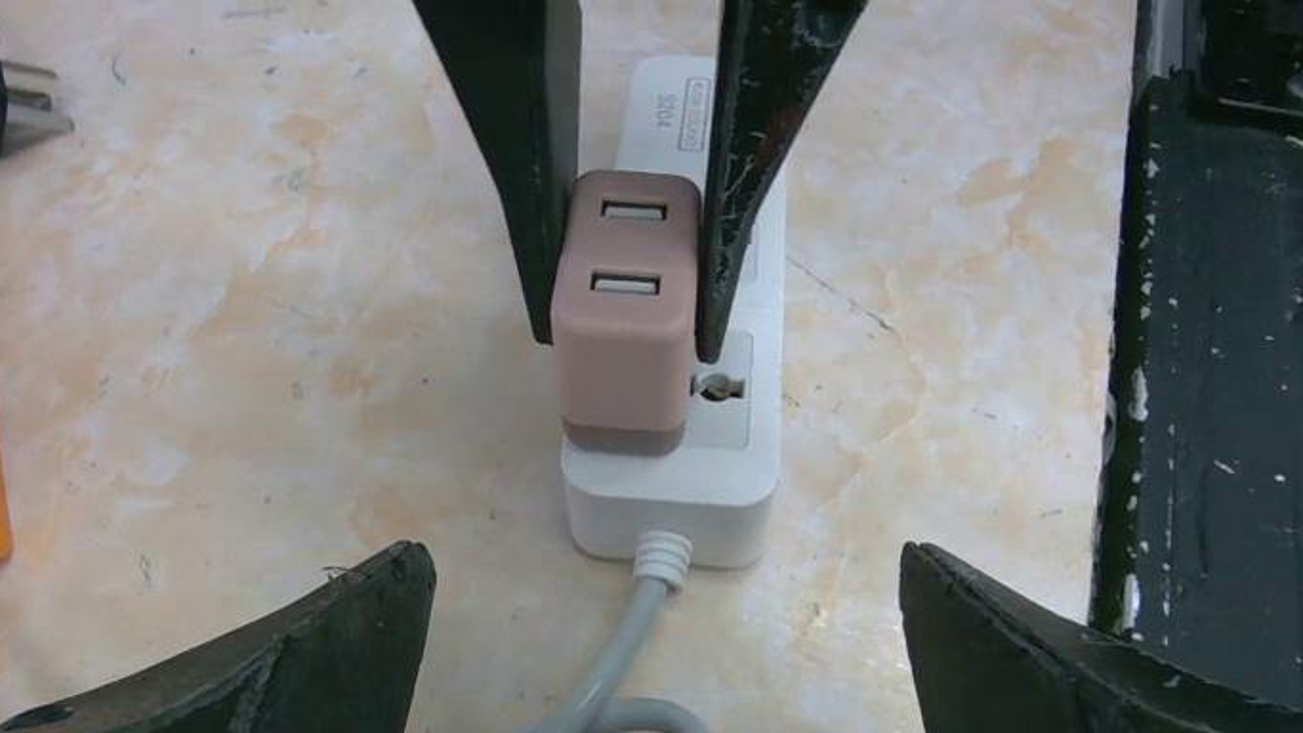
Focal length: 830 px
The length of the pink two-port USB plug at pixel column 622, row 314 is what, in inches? 2.2 inches.
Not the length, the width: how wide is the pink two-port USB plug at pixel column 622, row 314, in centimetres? 2.5 centimetres.
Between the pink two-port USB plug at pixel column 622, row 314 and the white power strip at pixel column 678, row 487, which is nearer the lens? The pink two-port USB plug.
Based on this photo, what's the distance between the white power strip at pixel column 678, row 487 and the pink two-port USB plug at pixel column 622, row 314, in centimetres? 4.7 centimetres.
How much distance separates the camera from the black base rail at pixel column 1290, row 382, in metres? 0.230 metres.
